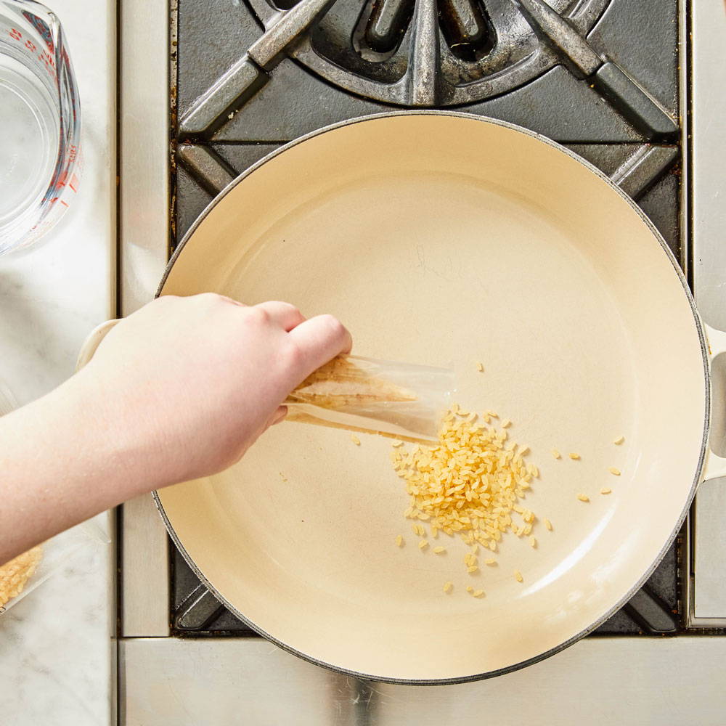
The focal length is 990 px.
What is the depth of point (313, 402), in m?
0.47
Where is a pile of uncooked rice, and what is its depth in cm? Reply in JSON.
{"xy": [469, 481], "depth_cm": 53.2}
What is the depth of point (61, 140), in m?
0.52
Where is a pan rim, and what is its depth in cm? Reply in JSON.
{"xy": [705, 418], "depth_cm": 50.9}
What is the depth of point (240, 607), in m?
0.53
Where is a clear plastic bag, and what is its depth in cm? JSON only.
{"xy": [375, 396], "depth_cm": 48.7}
